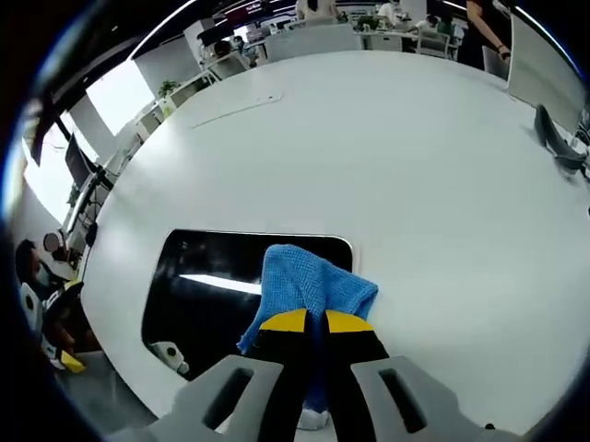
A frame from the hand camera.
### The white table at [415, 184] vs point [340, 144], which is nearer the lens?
The white table at [415, 184]

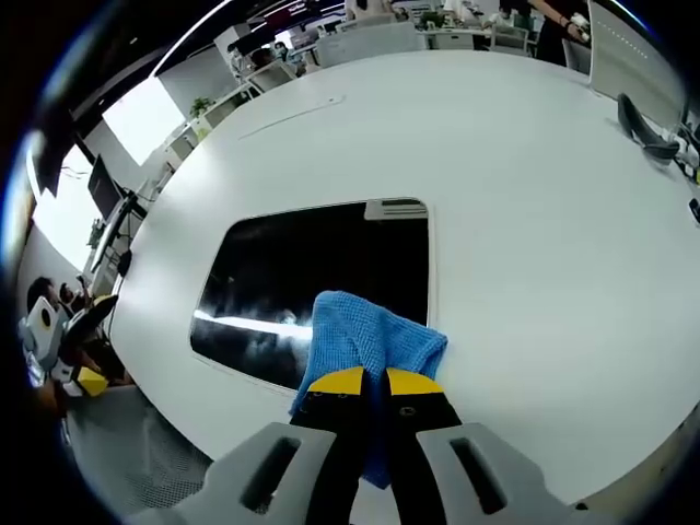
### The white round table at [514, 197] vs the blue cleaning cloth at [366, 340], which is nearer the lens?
The blue cleaning cloth

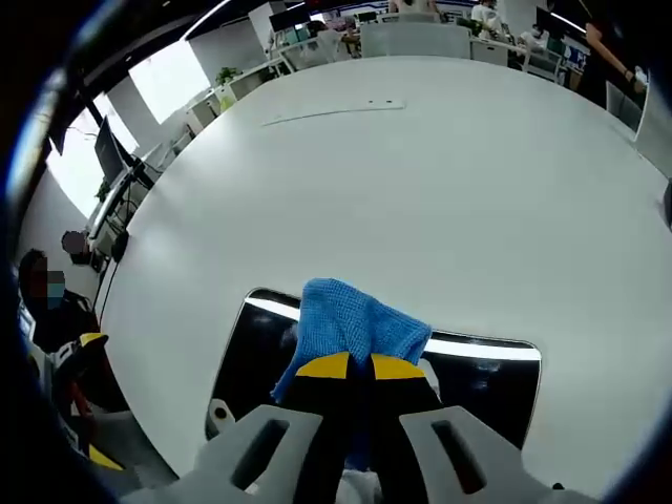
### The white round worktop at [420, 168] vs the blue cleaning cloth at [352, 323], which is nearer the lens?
The blue cleaning cloth

